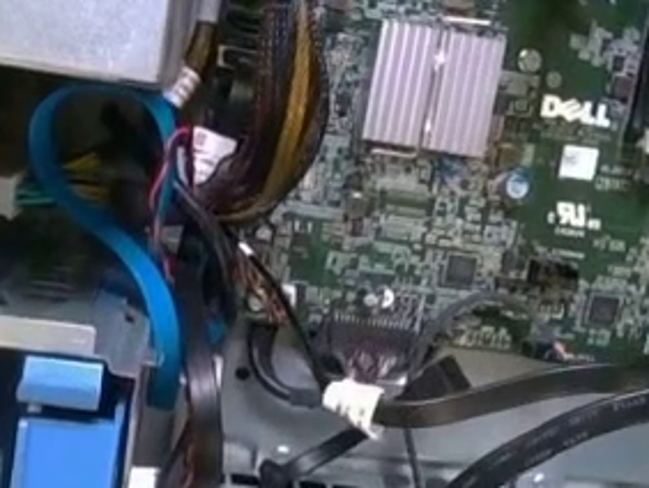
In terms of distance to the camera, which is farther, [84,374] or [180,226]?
[180,226]

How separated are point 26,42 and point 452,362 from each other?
0.20 meters

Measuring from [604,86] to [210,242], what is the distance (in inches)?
6.50

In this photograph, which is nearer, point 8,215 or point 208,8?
point 8,215

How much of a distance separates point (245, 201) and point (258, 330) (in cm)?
8.7

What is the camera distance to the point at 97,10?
162 millimetres

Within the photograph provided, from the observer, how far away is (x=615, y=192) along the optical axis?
33.7 centimetres

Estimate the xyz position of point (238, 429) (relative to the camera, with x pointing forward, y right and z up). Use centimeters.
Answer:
(34.7, -3.3, -7.1)

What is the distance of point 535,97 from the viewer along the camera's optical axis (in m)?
0.33

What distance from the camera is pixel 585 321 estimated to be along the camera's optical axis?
0.35 meters

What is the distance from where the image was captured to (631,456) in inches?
14.74

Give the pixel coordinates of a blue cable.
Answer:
[134,252]

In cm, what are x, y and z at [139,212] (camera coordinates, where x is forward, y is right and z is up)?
(25.3, -5.2, 0.9)

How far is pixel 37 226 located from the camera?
0.24 meters

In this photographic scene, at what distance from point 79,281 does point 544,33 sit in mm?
189

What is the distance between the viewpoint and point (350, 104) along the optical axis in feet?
1.04

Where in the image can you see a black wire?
(560, 413)

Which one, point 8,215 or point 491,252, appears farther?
point 491,252

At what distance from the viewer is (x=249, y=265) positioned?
0.32 metres
